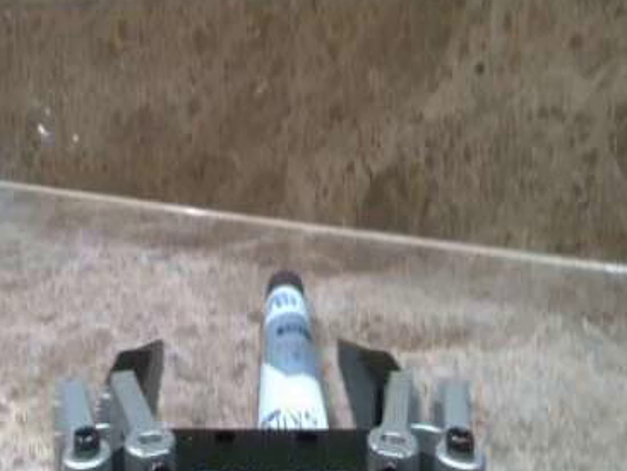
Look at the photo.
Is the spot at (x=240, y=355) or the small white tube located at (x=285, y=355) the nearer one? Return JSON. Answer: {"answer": "small white tube located at (x=285, y=355)"}
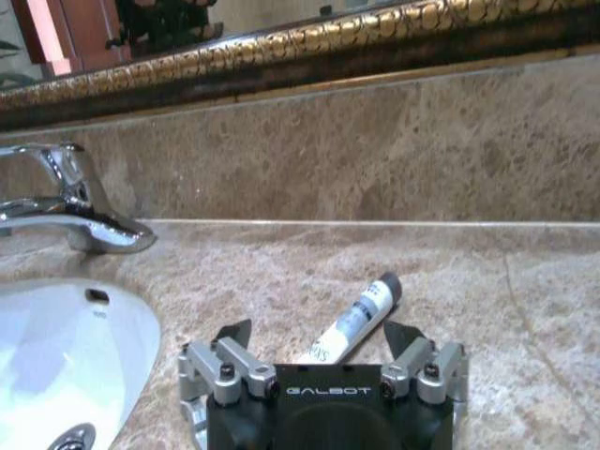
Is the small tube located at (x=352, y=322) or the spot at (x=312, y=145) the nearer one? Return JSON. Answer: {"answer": "small tube located at (x=352, y=322)"}
